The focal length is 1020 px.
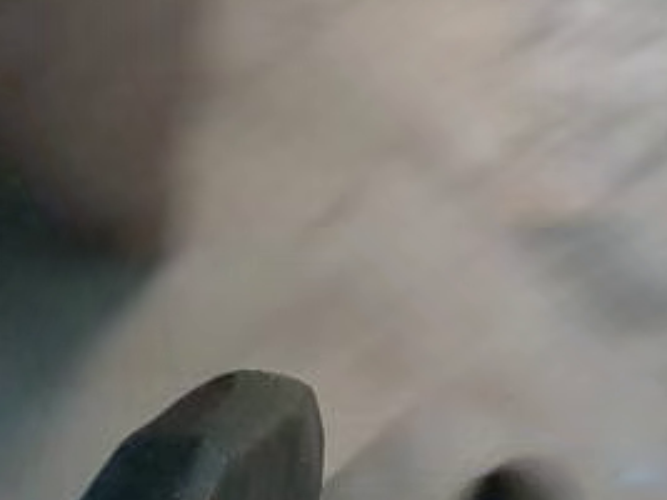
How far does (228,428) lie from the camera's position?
0.08 meters

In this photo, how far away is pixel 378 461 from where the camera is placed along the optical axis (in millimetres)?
642

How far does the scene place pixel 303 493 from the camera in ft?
0.32

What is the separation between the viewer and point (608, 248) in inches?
25.03

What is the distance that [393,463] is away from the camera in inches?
25.16

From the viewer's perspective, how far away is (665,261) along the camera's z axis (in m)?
0.63

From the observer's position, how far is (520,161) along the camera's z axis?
2.197ft

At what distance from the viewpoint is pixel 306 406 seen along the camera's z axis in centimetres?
10.0
